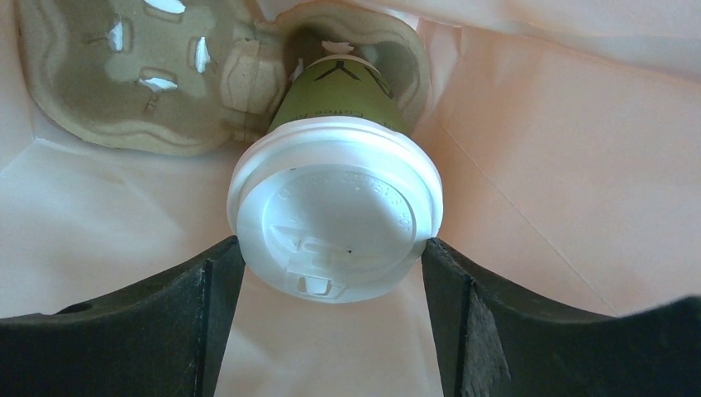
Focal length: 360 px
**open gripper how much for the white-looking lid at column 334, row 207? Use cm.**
Somewhere near 8.1 centimetres.

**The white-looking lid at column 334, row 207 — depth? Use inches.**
About 5.2 inches from the camera.

